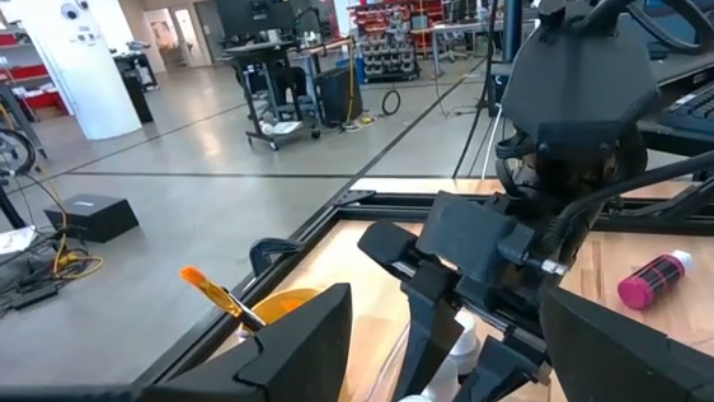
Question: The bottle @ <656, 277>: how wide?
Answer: 1.3 inches

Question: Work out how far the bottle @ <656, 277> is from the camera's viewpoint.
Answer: 17.2 inches

